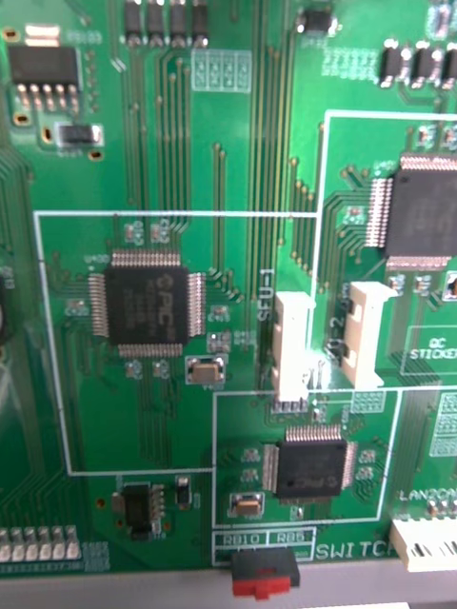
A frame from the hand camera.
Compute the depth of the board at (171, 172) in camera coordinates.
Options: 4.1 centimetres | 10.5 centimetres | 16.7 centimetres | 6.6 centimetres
4.1 centimetres

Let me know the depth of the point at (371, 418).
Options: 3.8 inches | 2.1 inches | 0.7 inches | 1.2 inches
2.1 inches

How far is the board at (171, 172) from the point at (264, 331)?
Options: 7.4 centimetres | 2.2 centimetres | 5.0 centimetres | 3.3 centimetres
2.2 centimetres

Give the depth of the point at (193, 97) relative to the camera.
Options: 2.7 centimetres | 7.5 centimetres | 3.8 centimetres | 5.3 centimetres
3.8 centimetres

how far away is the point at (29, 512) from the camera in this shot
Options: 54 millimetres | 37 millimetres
54 millimetres

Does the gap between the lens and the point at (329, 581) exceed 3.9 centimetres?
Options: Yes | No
Yes

